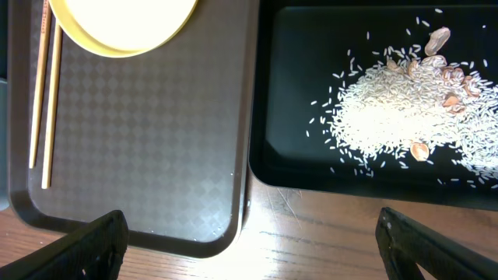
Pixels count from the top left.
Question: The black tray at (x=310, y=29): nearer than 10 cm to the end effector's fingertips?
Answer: No.

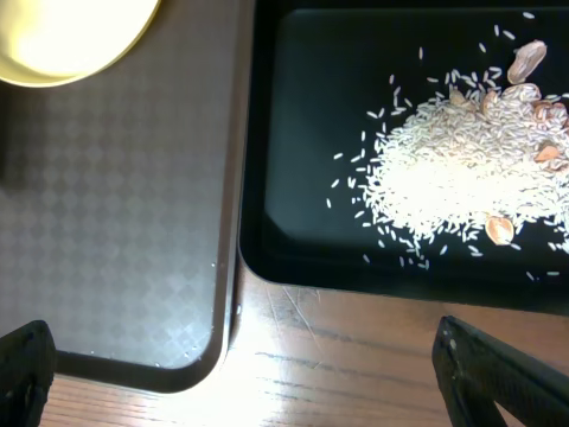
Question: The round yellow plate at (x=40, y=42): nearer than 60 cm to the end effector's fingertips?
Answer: Yes.

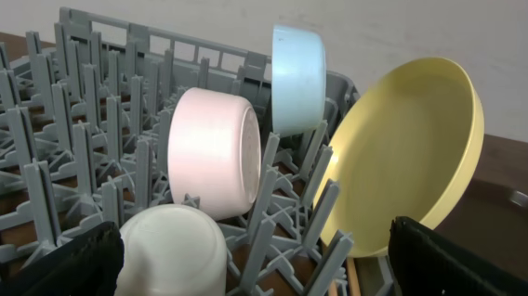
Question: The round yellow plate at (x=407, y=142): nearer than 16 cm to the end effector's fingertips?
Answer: No.

